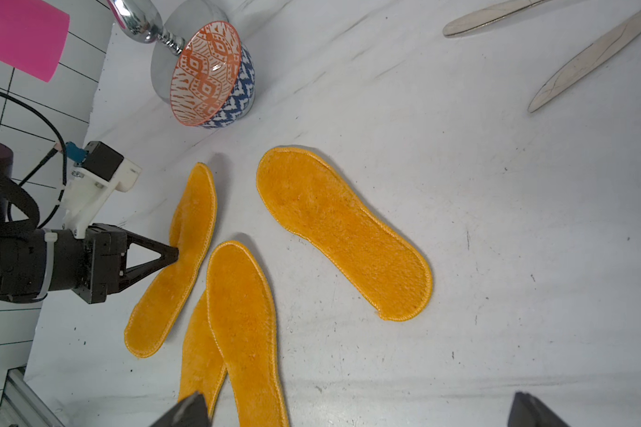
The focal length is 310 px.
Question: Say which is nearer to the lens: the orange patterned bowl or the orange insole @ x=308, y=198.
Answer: orange insole

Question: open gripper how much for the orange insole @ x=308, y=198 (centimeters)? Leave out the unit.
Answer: 5.9

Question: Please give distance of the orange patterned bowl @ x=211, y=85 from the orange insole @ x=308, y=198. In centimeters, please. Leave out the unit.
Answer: 21.3

